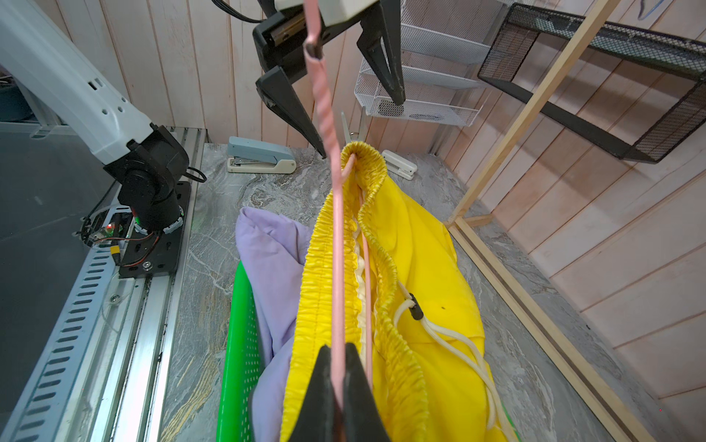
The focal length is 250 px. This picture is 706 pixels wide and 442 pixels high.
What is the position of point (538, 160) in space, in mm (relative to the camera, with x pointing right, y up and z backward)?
(476, 127, -587)

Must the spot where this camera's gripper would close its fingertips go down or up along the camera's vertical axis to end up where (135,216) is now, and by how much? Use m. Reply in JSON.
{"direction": "up", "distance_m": 0.052}

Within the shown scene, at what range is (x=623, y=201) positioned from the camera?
457mm

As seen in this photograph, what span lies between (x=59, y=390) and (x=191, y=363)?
0.410 feet

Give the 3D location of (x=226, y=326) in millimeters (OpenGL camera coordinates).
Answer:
(-155, -139, -339)

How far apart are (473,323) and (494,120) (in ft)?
2.036

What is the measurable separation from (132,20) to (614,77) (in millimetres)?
927

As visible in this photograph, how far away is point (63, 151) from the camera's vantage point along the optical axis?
1.588 feet

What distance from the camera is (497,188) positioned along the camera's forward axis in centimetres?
68.3

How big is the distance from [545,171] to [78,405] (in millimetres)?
866

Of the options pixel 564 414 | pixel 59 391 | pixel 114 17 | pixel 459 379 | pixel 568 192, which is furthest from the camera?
pixel 568 192

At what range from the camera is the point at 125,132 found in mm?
295

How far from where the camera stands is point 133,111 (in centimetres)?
31.4

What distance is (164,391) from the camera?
28.2 centimetres

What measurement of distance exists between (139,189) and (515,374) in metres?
0.594

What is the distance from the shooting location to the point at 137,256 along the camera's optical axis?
0.369m

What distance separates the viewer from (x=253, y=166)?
55.7 centimetres

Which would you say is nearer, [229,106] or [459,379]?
[459,379]

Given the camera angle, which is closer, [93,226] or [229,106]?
[93,226]

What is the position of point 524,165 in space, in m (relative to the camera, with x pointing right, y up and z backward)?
(0.466, 0.121, -0.615)

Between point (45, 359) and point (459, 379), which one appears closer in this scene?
point (459, 379)

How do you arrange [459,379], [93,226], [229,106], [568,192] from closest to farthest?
1. [459,379]
2. [93,226]
3. [568,192]
4. [229,106]

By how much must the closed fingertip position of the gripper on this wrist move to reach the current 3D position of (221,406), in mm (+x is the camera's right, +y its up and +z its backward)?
(-96, -93, -106)

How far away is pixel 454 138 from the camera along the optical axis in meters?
0.813

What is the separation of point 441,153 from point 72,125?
893 mm

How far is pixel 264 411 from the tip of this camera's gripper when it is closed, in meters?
0.181

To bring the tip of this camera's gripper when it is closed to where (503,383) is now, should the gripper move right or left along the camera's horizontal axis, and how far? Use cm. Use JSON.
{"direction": "right", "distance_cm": 24.4}
